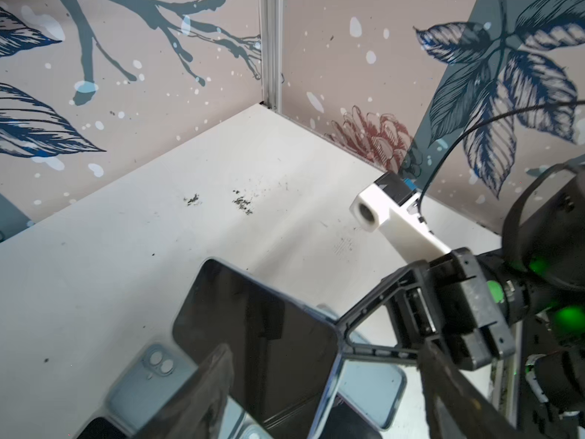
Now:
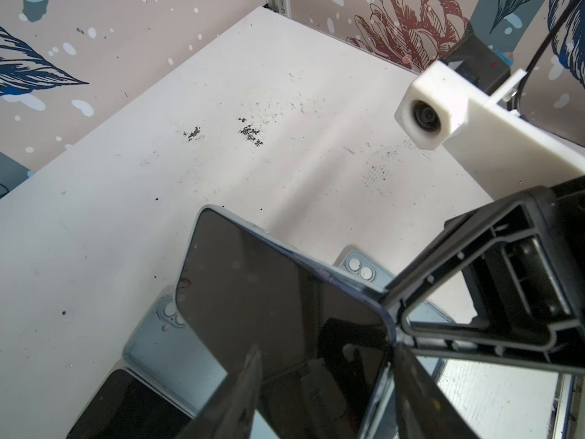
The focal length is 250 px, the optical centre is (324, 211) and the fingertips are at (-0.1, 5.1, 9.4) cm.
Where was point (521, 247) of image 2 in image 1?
[412, 293]
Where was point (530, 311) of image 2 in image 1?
[418, 332]
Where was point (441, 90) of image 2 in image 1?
[374, 200]
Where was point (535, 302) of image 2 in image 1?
[420, 326]
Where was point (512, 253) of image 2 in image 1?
[409, 297]
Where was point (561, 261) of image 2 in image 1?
[431, 302]
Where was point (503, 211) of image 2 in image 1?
[403, 272]
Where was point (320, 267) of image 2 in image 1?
[299, 302]
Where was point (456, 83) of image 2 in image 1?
[382, 196]
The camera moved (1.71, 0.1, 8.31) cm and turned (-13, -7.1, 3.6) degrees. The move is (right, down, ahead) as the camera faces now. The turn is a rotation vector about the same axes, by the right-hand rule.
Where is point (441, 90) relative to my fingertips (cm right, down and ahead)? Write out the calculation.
Match in image 1: (374, 200)
Lens distortion: small, but non-square pixels can throw off triangulation
Depth ≈ 11.9 cm
Right of the camera ≈ 5.6 cm
Down from the camera ≈ -5.4 cm
From the fingertips = (right, down, depth) − fingertips = (5.6, -5.4, 11.9) − (-0.1, 5.1, 9.4) = (5.7, -10.5, 2.5) cm
Between the fingers? no
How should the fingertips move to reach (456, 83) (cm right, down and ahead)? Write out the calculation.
Match in image 1: (382, 196)
Lens distortion: small, but non-square pixels can throw off triangulation
Depth ≈ 12.0 cm
Right of the camera ≈ 6.4 cm
Down from the camera ≈ -5.8 cm
From the fingertips = (right, down, depth) − fingertips = (6.4, -5.8, 12.0) − (-0.1, 5.1, 9.4) = (6.5, -10.9, 2.6) cm
Between the fingers? no
